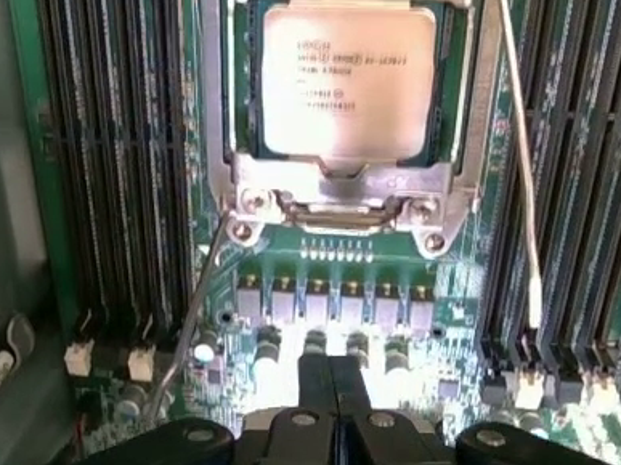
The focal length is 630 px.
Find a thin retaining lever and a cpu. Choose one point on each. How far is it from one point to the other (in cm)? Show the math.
Thin retaining lever: at (520, 125), depth ≈ 16.1 cm
Cpu: at (345, 82), depth ≈ 15.9 cm
Offset across the image ≈ 4.6 cm
Depth offset = 16.1 - 15.9 = 0.2 cm
Total distance = √(offset across the image² + depth offset²) = √(4.6² + 0.2²) = 4.6 cm
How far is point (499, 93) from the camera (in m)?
0.162
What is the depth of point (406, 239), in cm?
18.5
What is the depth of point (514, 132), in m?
0.165
